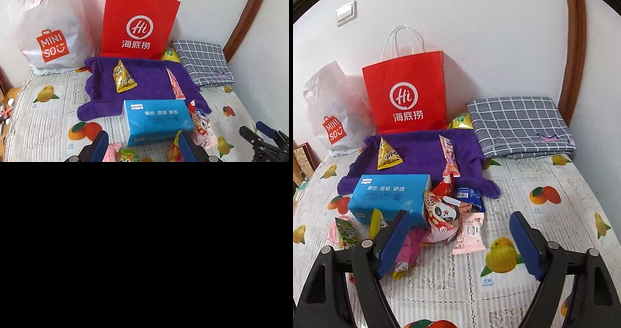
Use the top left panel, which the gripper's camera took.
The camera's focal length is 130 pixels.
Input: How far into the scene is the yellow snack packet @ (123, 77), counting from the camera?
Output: About 365 mm
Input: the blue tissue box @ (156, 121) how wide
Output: About 96 mm
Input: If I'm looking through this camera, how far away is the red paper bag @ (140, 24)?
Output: About 357 mm
